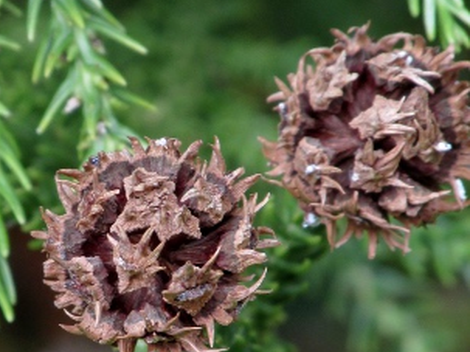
Prompt: Straight-line distance, the spiky cone @ x=155, y=247 to the point at x=188, y=292?
Response: 0.2 in

Prompt: Distance of the spiky cone @ x=155, y=247 from camera < 2.3 in?
(1) Yes
(2) No
Response: 2

Prompt: Judging from the image, how far is the point at x=445, y=118 from the point at x=425, y=64?
Response: 0.2 in

Prompt: Guess how far the point at x=188, y=292 is from the lens.
(1) 2.1 in
(2) 3.2 in
(3) 5.0 in
Response: 3

Prompt: What's the depth to the point at x=425, y=64?
(1) 5.3 in
(2) 41.7 in
(3) 10.5 in
(4) 21.0 in
Response: 1

Prompt: How far does the camera sit from the point at x=110, y=290?
(1) 2.3 in
(2) 5.0 in
(3) 11.0 in
Response: 2

Prompt: How far away from the viewer does the point at x=445, y=118 sit?
(1) 5.3 in
(2) 3.4 in
Response: 1

